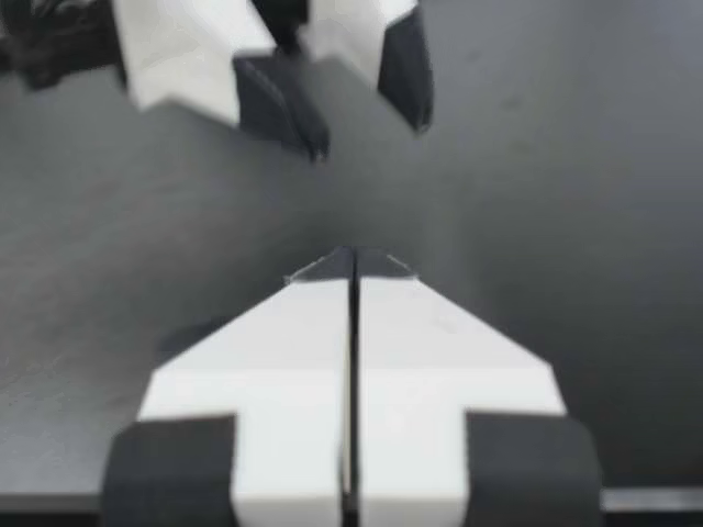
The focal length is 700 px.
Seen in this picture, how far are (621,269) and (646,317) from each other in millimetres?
34

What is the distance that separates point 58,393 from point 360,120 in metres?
0.273

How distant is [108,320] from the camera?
43.4 cm

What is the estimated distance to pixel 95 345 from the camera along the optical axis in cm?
42.5

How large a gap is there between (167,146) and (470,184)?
22.0 cm

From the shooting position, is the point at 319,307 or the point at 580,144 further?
the point at 580,144

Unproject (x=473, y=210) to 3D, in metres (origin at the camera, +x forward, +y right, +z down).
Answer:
(0.453, 0.081, -0.041)

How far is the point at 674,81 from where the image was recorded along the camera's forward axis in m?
0.499

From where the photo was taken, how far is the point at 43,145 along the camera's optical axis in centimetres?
52.2

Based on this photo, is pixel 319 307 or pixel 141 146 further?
pixel 141 146

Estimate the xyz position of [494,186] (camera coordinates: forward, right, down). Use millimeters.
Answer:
(463, 97, -58)

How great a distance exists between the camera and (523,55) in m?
0.527

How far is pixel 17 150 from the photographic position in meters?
0.521

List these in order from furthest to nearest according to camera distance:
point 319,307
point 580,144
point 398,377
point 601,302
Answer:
point 580,144 → point 601,302 → point 319,307 → point 398,377

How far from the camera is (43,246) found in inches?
18.49

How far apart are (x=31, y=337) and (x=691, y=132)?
0.450 metres

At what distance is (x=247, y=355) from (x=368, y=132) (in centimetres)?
44.1

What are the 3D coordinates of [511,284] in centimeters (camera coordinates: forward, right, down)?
(42.0, 9.8, 0.7)

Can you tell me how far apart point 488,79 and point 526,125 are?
0.174 feet

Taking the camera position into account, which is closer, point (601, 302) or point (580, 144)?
point (601, 302)

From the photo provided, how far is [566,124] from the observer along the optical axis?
0.486 m

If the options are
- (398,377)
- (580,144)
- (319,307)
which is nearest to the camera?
(398,377)

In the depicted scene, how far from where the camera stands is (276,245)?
452 mm
